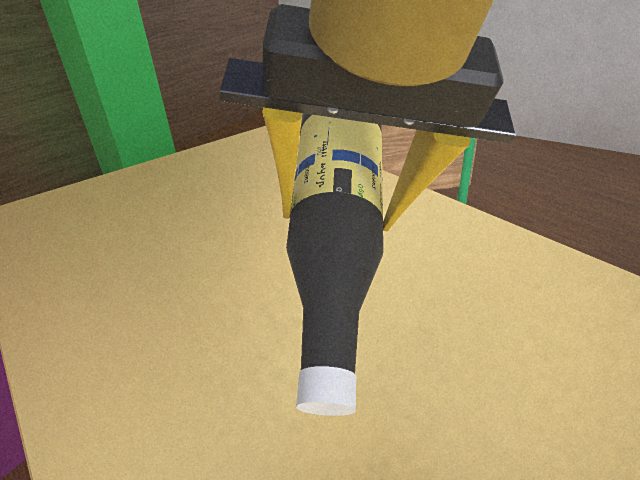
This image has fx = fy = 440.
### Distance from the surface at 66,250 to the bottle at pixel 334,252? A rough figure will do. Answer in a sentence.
As the crow flies, the bottle at pixel 334,252 to the surface at 66,250 is 557 millimetres.

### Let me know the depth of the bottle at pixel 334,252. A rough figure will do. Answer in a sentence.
The camera's distance to the bottle at pixel 334,252 comes out to 241 millimetres.

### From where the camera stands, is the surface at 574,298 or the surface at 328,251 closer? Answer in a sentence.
Measured from the camera, the closer of the surface at 574,298 and the surface at 328,251 is the surface at 328,251.

